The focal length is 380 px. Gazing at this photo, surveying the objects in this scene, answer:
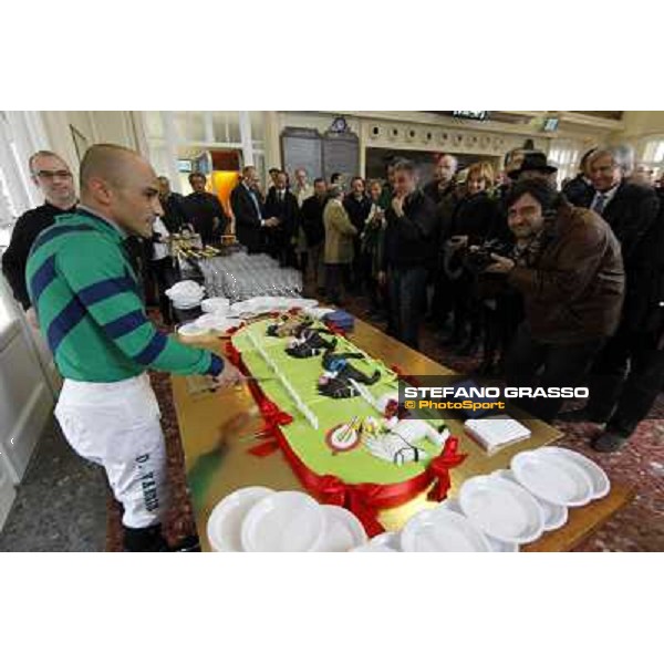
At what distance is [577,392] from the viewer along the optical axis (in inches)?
82.6

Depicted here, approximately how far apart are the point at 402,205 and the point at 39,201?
2.53 metres

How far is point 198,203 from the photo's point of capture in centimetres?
405

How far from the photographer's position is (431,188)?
3.47 metres

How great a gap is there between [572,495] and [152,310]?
424 centimetres

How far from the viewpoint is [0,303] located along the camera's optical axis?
205 cm

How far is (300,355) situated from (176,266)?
2400 millimetres

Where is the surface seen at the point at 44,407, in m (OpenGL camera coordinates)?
(-1.71, -0.45, -2.24)

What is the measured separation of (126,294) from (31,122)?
2580 millimetres

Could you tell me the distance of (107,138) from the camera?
203 inches

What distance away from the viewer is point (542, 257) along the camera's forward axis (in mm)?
1614

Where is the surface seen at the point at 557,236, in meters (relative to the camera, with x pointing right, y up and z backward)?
(0.93, 0.40, -1.56)

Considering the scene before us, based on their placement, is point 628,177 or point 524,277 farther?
point 628,177

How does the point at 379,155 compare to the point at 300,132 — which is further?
the point at 379,155

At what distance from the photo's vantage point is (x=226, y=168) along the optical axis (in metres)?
6.92

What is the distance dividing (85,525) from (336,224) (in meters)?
3.38

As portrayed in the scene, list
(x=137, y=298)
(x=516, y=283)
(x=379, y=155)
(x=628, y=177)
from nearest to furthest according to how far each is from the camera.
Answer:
(x=137, y=298) → (x=516, y=283) → (x=628, y=177) → (x=379, y=155)

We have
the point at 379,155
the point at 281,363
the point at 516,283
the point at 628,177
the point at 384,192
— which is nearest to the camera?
the point at 281,363

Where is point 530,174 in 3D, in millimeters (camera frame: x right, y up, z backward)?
(967, 768, -1827)

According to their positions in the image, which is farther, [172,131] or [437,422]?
[172,131]

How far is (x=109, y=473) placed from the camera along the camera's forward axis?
1193mm

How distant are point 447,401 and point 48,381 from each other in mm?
2454

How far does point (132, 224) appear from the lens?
1038 millimetres
